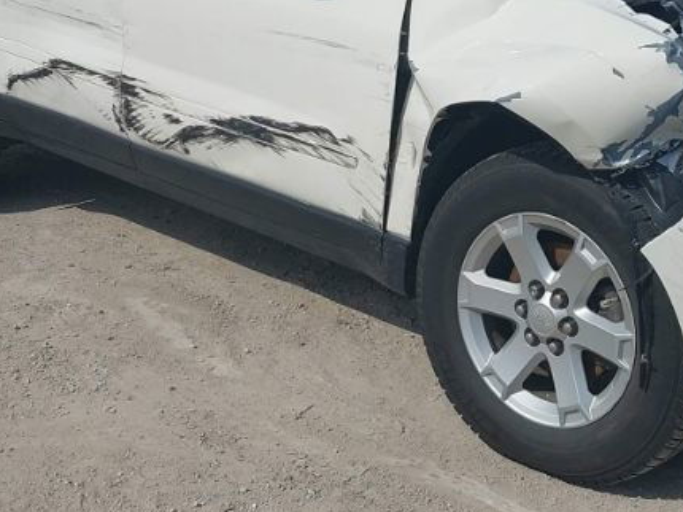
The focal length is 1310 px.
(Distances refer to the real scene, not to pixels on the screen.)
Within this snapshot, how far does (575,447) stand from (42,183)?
11.4 feet

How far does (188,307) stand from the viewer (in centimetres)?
481

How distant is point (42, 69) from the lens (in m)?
4.91

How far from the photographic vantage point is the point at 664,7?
11.6ft

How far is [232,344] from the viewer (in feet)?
14.8

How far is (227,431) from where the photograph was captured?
3956 millimetres

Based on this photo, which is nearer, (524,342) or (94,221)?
(524,342)

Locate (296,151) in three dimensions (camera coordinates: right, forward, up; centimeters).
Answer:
(-14, 407, 32)

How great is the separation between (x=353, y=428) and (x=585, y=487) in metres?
0.73

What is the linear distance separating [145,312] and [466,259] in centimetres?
156

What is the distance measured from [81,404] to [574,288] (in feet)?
5.22

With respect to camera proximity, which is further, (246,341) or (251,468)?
(246,341)

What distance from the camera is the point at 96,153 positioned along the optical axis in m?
4.89

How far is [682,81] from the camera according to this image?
314 centimetres

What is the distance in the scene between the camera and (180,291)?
4946 millimetres

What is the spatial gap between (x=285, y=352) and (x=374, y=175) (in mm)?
860

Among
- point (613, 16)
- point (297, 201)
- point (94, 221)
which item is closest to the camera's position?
point (613, 16)

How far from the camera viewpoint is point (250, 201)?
4.31 metres

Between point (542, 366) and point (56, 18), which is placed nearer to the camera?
point (542, 366)

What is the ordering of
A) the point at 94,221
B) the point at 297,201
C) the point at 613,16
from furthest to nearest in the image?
the point at 94,221 > the point at 297,201 > the point at 613,16

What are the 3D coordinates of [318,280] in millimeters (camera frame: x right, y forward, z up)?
(-84, 5032, -89)

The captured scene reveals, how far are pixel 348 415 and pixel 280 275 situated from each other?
3.74 ft

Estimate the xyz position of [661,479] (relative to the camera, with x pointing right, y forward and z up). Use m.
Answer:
(0.89, 3.67, -0.62)
